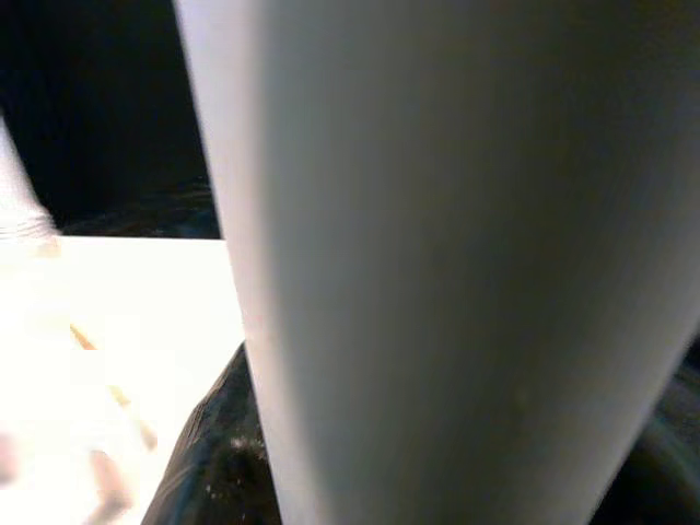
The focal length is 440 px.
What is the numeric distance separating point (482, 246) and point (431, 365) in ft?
0.05

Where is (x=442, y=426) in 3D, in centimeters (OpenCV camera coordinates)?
(1.1, 1.9, 5.1)

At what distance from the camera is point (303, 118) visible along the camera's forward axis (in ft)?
0.12

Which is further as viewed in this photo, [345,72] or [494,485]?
[494,485]

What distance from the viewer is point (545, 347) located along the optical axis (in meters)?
0.05

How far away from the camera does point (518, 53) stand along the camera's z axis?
3.2 centimetres

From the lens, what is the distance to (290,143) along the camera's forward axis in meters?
0.04

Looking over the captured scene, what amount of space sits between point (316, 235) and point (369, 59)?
17 mm

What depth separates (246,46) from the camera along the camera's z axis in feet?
0.12

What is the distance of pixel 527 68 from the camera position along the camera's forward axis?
0.03 meters

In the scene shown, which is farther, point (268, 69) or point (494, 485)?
point (494, 485)

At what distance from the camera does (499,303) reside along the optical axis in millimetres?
42

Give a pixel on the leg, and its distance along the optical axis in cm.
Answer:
(458, 264), 4.1 cm

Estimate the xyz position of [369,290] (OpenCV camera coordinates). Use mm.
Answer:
(2, 3, 44)

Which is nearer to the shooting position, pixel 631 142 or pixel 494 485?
pixel 631 142

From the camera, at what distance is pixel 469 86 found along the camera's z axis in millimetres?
35

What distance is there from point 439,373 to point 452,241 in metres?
0.02
